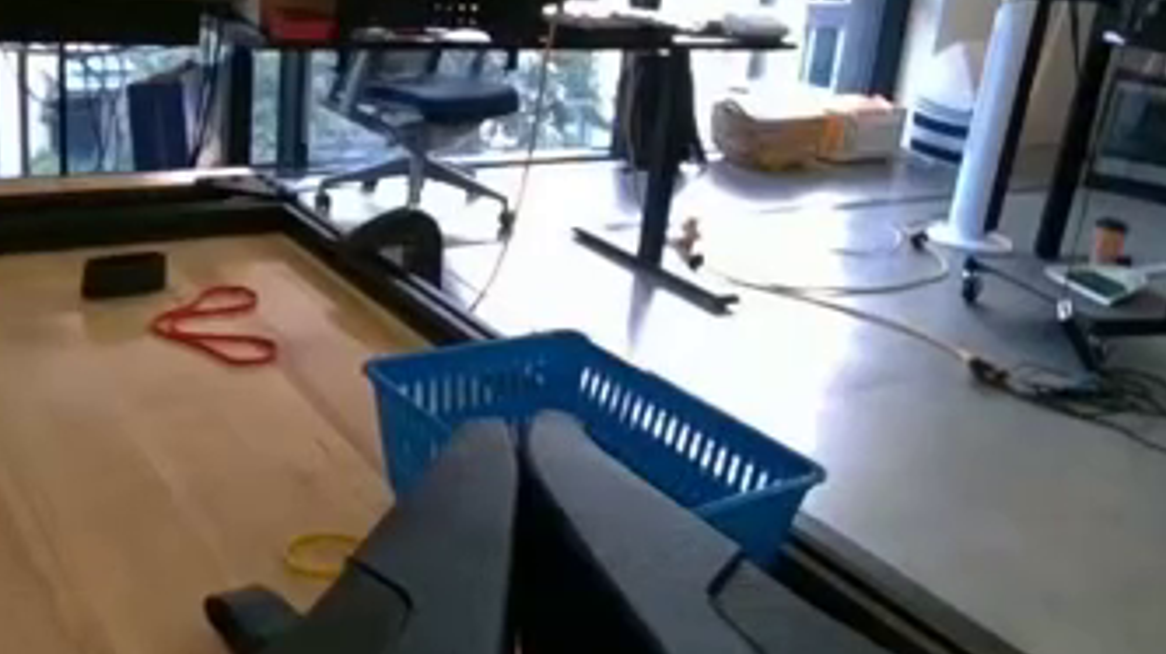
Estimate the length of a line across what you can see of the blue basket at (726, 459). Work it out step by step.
True span ≈ 16.9 cm
Edge pixels: (377, 393), (821, 476)
Span in pixels = √((821 - 377)² + (476 - 393)²) = 452 px
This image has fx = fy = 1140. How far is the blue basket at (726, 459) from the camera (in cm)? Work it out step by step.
Distance = focal length × true span / span in pixels = 1140 × 16.9 / 452 = 42.6 cm
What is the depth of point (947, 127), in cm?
456.0
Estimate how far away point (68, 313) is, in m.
0.649
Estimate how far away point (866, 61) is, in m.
4.682
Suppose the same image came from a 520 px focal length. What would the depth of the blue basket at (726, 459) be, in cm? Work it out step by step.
Distance = focal length × true span / span in pixels = 520 × 16.9 / 452 = 19.4 cm
